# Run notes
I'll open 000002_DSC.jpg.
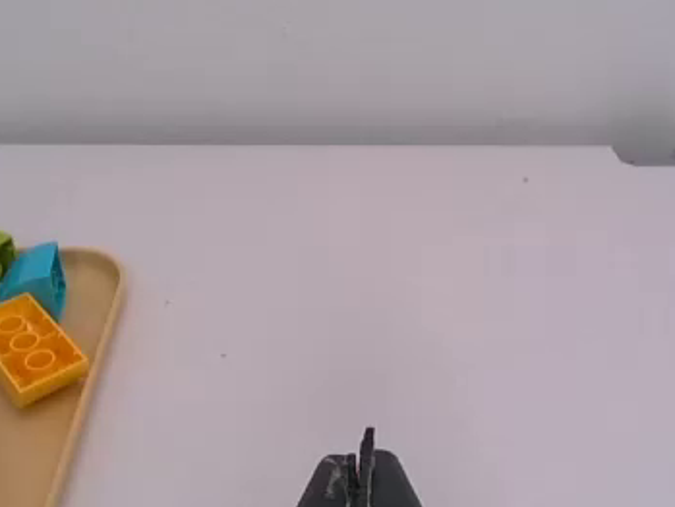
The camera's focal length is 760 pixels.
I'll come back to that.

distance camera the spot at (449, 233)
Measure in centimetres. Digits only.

47

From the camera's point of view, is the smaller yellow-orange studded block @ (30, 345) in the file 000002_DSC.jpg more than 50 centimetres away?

no

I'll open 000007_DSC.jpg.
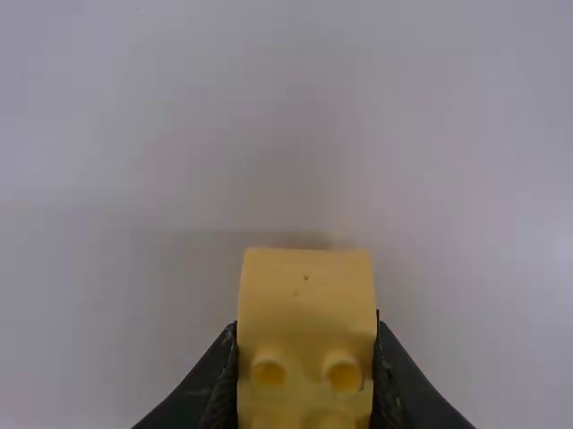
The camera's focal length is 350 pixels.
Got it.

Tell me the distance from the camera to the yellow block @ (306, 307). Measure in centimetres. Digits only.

8

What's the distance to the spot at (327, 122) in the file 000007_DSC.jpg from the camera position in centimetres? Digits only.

11

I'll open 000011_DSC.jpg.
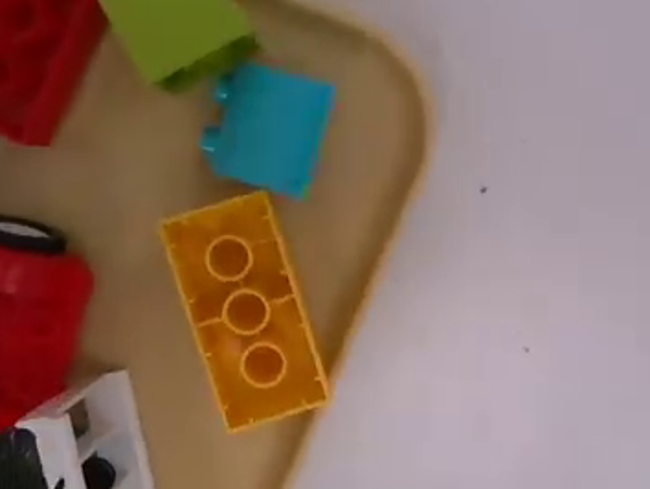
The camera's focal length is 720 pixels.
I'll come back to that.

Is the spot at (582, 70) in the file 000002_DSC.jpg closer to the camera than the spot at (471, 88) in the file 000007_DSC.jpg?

no

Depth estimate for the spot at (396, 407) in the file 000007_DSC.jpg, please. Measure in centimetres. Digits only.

6

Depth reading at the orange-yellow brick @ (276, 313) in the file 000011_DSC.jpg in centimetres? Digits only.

21

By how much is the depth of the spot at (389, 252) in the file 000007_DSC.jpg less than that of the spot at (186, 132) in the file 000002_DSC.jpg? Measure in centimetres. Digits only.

46

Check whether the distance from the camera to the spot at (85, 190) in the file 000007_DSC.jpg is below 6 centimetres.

no

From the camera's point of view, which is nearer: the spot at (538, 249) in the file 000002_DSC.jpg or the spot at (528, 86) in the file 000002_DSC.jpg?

spot at (538, 249) in the file 000002_DSC.jpg

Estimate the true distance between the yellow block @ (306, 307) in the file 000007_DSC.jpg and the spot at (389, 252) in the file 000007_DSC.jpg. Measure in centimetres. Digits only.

4

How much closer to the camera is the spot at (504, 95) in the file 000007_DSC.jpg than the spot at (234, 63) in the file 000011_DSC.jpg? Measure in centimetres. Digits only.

11

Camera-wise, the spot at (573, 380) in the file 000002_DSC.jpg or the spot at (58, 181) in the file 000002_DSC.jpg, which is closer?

spot at (573, 380) in the file 000002_DSC.jpg

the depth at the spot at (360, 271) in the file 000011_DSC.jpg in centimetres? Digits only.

23

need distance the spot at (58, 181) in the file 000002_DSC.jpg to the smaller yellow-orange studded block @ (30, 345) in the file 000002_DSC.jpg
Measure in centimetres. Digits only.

19

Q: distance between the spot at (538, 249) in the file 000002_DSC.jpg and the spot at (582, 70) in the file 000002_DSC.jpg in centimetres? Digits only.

18

